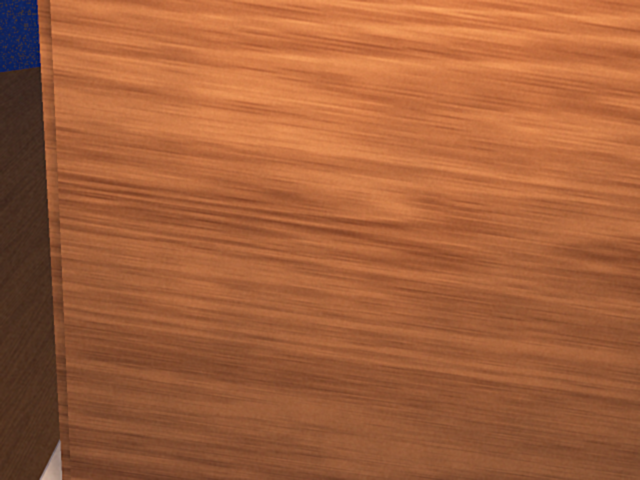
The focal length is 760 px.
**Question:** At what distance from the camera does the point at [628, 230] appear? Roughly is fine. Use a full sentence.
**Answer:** Judging by eye, the point at [628, 230] is 41 centimeters from the camera.

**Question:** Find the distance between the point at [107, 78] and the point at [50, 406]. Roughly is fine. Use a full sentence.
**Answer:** The point at [50, 406] lies at a distance from the point at [107, 78] of about 133 centimeters.

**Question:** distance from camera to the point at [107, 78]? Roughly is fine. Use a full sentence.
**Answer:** The distance between the lens and the point at [107, 78] is 38 centimeters.

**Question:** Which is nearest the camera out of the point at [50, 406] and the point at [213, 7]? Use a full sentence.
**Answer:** Between the point at [213, 7] and the point at [50, 406], the nearer to the camera turns out to be the point at [213, 7].

